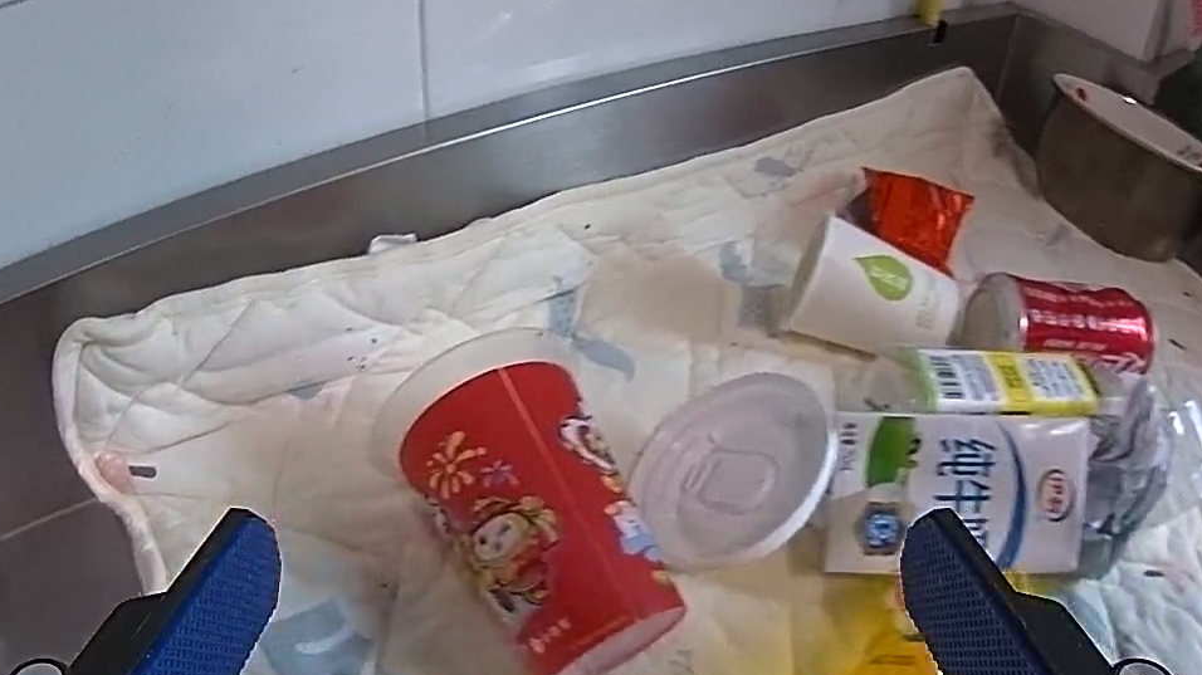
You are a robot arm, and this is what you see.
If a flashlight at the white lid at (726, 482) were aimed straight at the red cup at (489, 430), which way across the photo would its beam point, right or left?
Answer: left
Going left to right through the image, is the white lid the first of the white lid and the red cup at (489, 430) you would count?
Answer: no
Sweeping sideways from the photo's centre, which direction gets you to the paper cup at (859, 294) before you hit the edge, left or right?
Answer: right
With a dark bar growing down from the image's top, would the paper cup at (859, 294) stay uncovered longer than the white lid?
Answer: no
